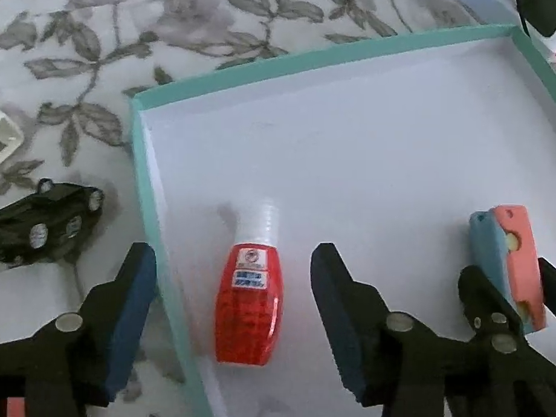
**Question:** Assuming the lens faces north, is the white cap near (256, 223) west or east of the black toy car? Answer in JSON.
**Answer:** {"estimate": "east"}

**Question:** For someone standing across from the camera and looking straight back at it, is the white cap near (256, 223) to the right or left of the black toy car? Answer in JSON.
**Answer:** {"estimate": "left"}

